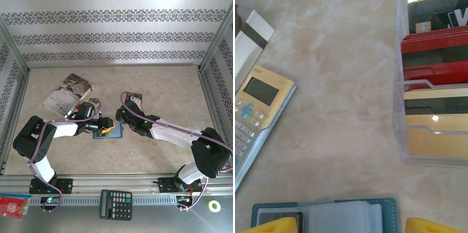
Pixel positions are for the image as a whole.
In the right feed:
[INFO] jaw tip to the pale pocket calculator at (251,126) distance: 222 mm
